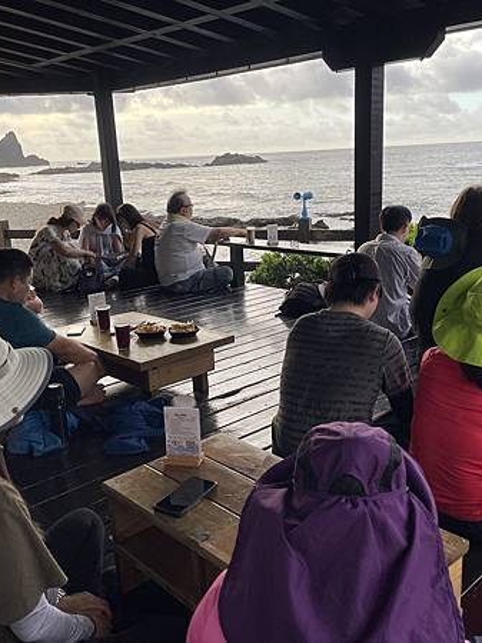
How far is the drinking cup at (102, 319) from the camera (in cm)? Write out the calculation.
Endpoints: (102, 305), (103, 333)
Actual span ≈ 17.5 cm
Span in the image = sqrt((103 - 102)^2 + (333 - 305)^2) = 28 px
Focal length ≈ 580 px
Distance from the camera = focal length * actual span / span in the image = 580 * 17.5 / 28 = 362.5 cm
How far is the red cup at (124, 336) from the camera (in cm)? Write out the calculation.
Endpoints: (122, 324), (123, 350)
Actual span ≈ 15.1 cm
Span in the image = sqrt((123 - 122)^2 + (350 - 324)^2) = 26 px
Distance from the camera = focal length * actual span / span in the image = 580 * 15.1 / 26 = 336.8 cm
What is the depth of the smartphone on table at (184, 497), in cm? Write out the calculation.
Endpoints: (162, 514), (206, 478)
Actual span ≈ 15.2 cm
Span in the image = sqrt((206 - 162)^2 + (514 - 478)^2) = 57 px
Distance from the camera = focal length * actual span / span in the image = 580 * 15.2 / 57 = 154.7 cm
